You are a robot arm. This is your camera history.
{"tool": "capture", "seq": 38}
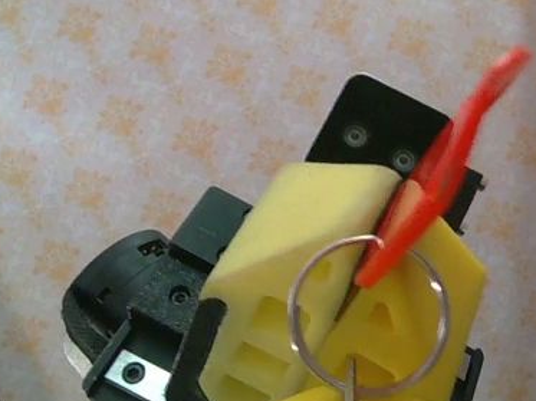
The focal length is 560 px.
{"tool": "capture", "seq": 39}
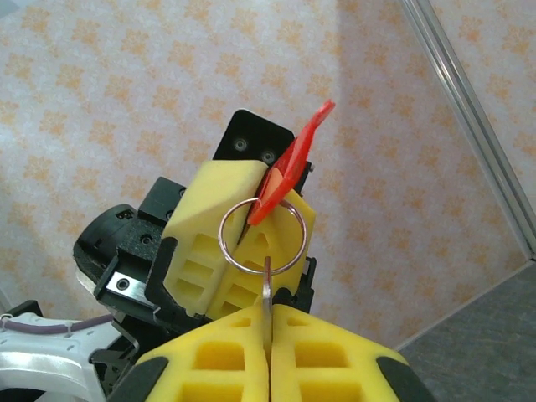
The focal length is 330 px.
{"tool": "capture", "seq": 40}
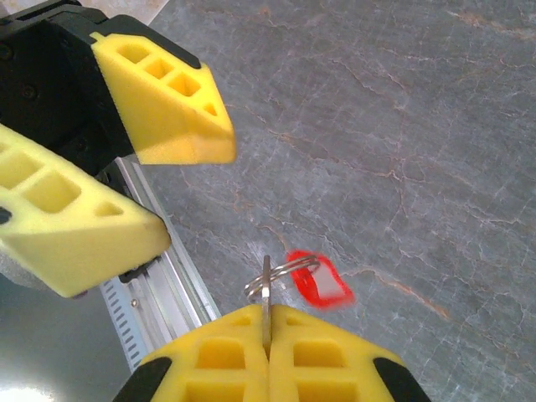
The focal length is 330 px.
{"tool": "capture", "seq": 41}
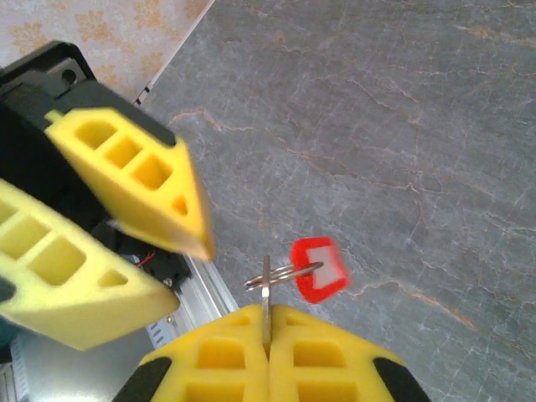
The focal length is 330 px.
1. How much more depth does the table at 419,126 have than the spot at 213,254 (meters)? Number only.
0.226
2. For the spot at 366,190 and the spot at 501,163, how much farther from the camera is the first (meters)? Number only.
0.059
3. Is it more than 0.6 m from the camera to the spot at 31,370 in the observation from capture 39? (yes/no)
no
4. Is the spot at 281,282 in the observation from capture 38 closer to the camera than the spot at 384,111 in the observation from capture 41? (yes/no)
yes
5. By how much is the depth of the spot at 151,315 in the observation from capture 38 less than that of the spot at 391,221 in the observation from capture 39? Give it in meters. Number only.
0.544
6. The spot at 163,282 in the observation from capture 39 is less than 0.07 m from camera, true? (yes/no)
no
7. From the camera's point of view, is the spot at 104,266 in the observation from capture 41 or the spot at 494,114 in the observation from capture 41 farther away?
spot at 494,114 in the observation from capture 41
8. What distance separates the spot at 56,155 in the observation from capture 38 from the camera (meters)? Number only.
0.713
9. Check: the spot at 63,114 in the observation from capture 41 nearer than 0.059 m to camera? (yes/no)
no
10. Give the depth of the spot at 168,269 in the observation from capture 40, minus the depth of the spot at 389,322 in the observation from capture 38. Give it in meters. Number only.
0.323
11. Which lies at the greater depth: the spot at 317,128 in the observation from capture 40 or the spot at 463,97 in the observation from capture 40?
spot at 317,128 in the observation from capture 40
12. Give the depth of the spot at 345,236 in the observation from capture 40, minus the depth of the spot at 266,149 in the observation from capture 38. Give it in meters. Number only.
-0.357
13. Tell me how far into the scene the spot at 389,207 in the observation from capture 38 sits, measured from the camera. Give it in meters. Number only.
0.091
